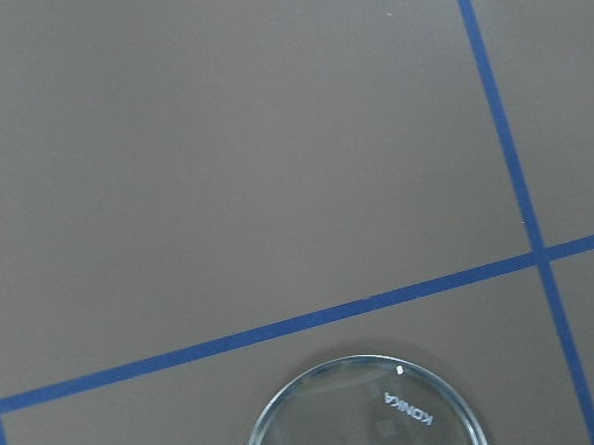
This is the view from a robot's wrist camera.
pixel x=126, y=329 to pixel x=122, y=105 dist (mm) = 161
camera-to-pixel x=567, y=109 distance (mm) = 404
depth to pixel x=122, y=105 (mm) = 397
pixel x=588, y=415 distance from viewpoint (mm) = 389
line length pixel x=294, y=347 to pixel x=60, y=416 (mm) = 168
